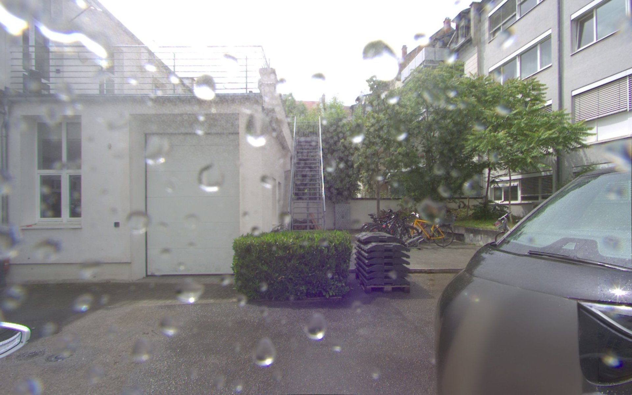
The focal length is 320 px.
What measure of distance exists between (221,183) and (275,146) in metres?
2.33

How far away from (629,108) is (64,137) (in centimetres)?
1742

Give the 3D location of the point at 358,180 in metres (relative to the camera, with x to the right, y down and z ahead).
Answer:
(2.38, -1.25, 18.26)

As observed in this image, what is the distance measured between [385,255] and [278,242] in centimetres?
188

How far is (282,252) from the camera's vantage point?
17.0ft

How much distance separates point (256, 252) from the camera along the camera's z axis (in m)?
5.28

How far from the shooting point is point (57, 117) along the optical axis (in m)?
7.39

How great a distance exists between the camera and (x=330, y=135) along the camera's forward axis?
731 inches

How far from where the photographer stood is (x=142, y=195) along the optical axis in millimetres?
7771

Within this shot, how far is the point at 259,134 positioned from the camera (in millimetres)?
7282

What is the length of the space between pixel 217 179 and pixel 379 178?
8.09 metres

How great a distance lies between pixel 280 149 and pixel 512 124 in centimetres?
902

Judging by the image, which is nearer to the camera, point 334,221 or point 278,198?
point 278,198

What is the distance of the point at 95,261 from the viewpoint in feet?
23.6

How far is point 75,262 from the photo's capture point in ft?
23.6

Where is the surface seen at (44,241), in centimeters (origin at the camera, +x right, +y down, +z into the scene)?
(-605, 82, 720)

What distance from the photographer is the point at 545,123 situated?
36.9 ft

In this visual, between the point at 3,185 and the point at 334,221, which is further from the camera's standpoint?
the point at 334,221

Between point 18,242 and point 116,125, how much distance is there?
10.8 feet

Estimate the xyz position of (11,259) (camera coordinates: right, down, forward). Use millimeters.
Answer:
(-6752, 1188, 7145)

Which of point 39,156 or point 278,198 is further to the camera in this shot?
point 278,198

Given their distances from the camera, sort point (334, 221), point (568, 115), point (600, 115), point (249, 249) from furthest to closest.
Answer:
1. point (334, 221)
2. point (600, 115)
3. point (568, 115)
4. point (249, 249)

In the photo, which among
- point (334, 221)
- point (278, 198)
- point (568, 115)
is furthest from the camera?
point (334, 221)
